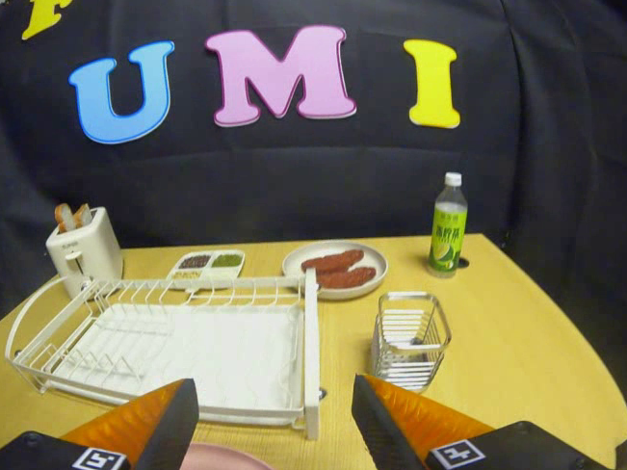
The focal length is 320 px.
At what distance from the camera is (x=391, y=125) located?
0.746m

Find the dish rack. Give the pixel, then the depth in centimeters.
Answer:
(191, 346), 39.5 centimeters

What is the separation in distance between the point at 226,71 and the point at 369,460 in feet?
2.816

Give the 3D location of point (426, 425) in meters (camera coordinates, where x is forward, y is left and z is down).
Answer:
(0.088, -0.043, 0.076)

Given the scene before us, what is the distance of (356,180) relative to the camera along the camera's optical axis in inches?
31.03

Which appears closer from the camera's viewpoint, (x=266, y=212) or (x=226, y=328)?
(x=226, y=328)

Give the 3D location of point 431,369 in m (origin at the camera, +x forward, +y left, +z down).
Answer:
(0.294, -0.131, 0.161)

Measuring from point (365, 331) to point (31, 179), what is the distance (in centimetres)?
101.0

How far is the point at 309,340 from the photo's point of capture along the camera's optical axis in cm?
26.6

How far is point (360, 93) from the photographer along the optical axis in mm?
707

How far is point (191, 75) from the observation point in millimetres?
633

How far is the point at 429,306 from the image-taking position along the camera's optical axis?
1.549ft

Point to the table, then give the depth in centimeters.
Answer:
(518, 360), 33.7 centimeters

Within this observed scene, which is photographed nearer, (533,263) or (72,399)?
(72,399)

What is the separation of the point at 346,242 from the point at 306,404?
1.562ft

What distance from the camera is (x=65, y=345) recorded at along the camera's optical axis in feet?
1.189

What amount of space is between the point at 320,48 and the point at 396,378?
30.91 inches

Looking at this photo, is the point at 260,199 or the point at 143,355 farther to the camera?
the point at 260,199

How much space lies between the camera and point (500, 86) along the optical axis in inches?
28.46
